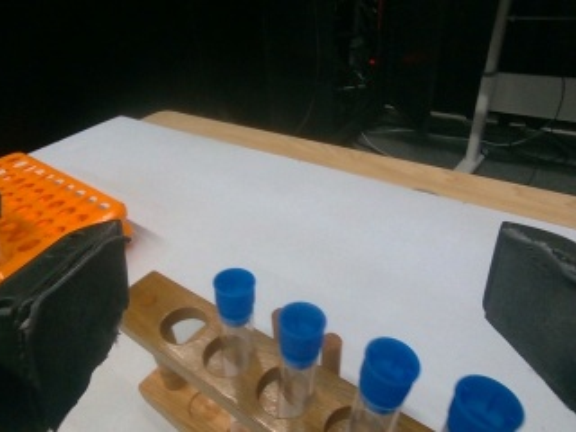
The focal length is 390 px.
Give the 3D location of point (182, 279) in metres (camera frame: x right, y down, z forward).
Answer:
(-0.091, 0.055, 0.333)

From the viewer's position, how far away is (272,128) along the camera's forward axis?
1.789 metres

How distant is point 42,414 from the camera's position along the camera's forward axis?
58 mm

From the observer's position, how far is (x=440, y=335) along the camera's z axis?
0.272 m

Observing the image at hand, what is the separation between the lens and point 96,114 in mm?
1322

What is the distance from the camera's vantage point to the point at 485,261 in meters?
0.330

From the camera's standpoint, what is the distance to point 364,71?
2.047 metres

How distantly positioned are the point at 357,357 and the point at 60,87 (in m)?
1.301

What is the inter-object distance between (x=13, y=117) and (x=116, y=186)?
879 mm

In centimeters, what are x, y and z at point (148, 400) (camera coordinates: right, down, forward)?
(-8.4, 11.2, 23.1)

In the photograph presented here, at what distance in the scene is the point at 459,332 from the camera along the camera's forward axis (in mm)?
274

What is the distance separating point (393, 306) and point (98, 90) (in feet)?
4.417

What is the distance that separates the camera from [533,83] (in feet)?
4.866

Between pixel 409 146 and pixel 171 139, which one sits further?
pixel 409 146

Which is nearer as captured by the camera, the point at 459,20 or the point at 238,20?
the point at 238,20

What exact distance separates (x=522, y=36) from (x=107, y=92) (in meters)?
1.632

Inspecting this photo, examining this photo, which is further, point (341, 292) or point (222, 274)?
point (341, 292)
